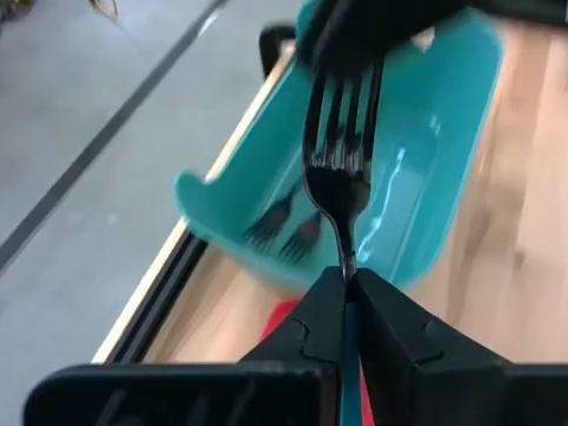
Query: In this picture, how far from the camera is the spot at pixel [400, 382]?
Result: 6.4 cm
Query: Does this frame include the fork?
Result: yep
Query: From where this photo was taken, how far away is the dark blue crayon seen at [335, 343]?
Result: not in view
Query: in the picture how much farther away the spot at pixel [207, 75] is than the spot at pixel [322, 124]
Result: 165.3 cm
